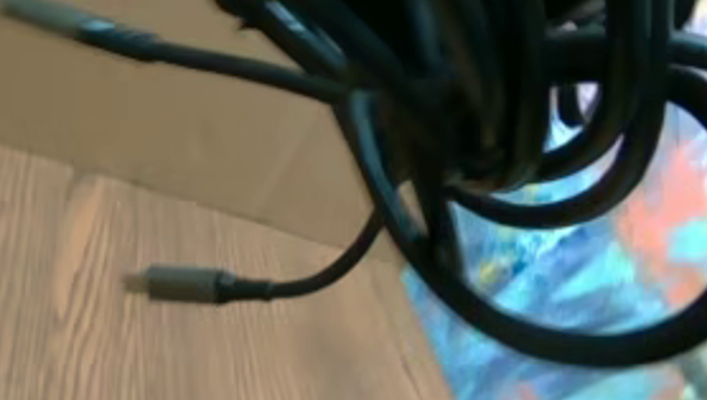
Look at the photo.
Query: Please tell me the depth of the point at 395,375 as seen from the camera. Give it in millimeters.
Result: 873 mm
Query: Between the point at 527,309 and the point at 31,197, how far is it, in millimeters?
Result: 716 mm
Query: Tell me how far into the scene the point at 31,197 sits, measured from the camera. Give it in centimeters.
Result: 81.9 cm
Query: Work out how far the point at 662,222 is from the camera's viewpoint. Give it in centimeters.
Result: 117.7 cm
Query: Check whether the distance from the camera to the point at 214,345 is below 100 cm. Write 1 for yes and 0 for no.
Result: 1
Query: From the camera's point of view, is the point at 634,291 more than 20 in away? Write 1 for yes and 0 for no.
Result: 1
